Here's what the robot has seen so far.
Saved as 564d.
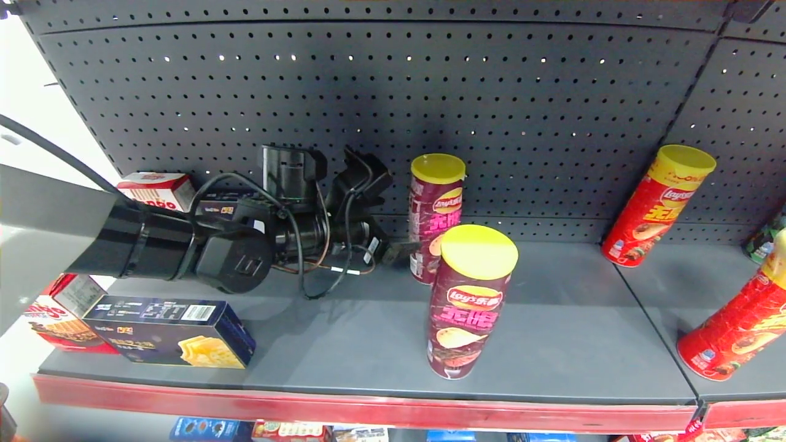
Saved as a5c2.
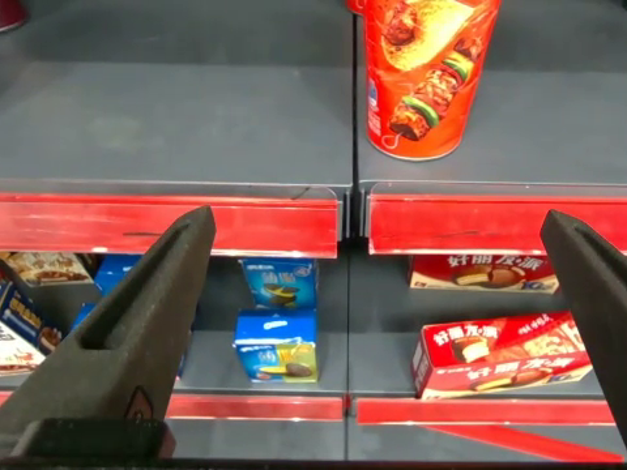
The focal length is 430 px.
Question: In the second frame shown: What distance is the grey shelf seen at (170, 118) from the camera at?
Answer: 31.4 centimetres

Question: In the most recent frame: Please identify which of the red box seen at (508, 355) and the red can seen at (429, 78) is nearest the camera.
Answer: the red can

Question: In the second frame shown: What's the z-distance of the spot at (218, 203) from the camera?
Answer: 27.1 centimetres

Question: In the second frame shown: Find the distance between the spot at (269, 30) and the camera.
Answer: 38.0 centimetres

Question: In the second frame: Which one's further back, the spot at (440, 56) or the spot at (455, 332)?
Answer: the spot at (455, 332)

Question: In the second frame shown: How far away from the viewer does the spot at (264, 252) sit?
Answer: 28.3 centimetres

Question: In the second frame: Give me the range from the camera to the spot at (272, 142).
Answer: 29.2 centimetres

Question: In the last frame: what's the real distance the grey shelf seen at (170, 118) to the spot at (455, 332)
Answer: 39.0 centimetres

